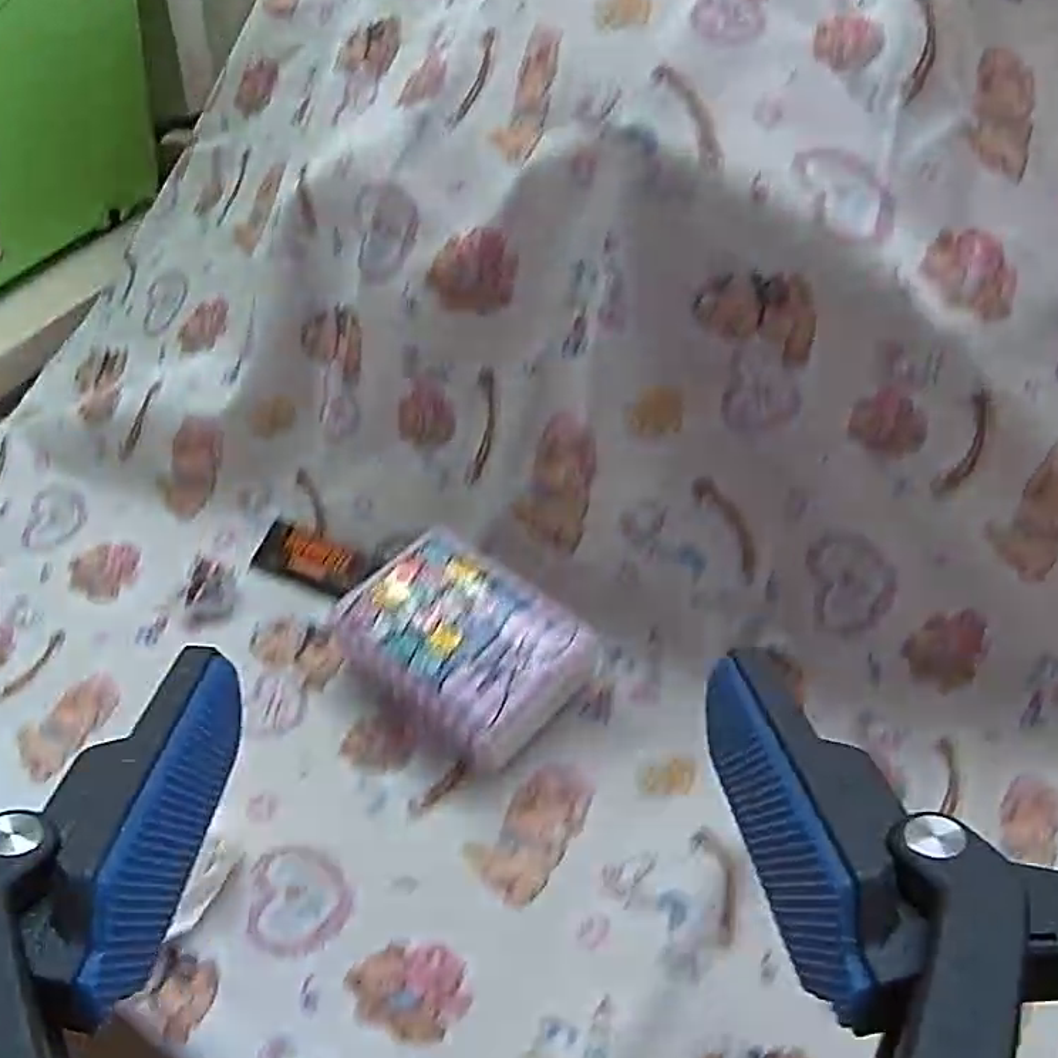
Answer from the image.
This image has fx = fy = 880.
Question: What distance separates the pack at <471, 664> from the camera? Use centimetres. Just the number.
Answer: 25.9

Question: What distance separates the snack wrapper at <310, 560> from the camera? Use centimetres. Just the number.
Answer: 33.0

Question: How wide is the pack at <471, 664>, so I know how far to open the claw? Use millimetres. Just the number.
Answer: 75

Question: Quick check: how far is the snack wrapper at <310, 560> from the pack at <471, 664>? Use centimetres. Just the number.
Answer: 9.6

